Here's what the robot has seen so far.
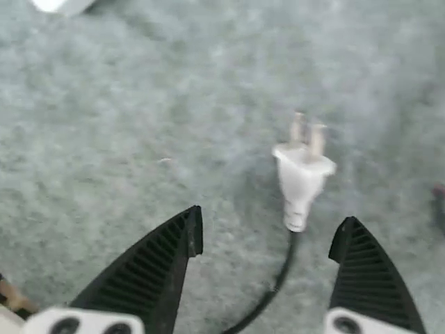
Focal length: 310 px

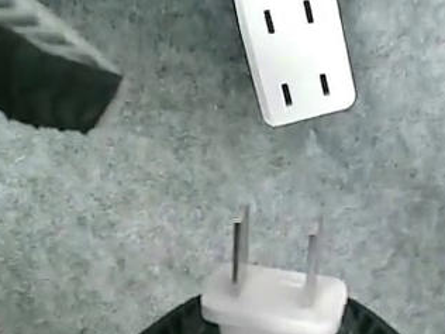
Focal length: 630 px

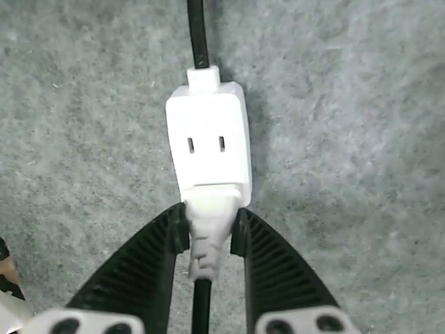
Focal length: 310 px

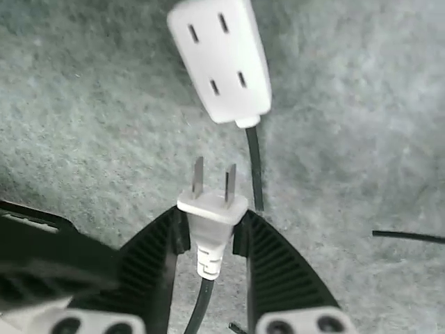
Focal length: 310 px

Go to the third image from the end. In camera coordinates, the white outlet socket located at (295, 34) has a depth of 19.6 centimetres.
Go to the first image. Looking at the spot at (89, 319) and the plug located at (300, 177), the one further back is the plug located at (300, 177).
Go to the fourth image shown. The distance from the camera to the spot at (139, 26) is 13.9 centimetres.
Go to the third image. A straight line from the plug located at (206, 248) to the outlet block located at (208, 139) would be 3.9 centimetres long.
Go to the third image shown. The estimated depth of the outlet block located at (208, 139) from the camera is 11.1 centimetres.
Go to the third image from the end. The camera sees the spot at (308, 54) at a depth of 19.8 centimetres.
